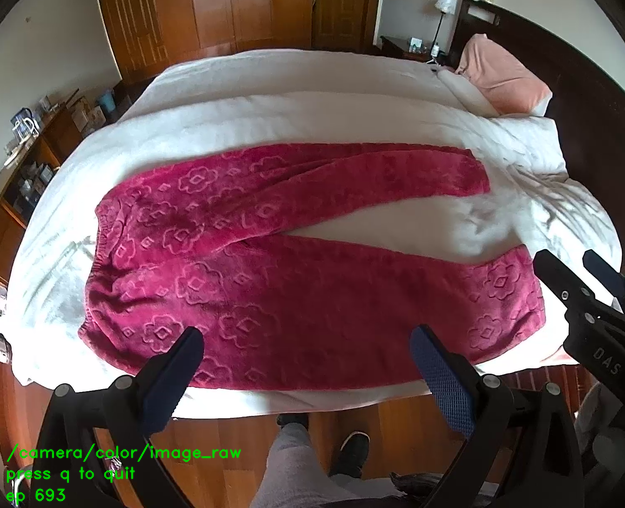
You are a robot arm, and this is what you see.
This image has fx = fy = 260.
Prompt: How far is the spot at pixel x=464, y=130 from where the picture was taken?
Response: about 60.1 cm

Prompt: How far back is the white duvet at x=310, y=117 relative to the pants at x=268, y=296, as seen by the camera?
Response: about 17.8 cm

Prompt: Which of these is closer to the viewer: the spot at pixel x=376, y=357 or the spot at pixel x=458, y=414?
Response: the spot at pixel x=458, y=414

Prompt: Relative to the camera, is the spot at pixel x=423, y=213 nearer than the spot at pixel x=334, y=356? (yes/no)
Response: no

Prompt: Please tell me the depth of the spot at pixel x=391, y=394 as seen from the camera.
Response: about 34.5 cm

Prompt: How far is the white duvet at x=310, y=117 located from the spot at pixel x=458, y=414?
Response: about 63.7 cm

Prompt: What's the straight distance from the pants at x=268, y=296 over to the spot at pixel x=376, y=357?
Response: about 18.8 cm

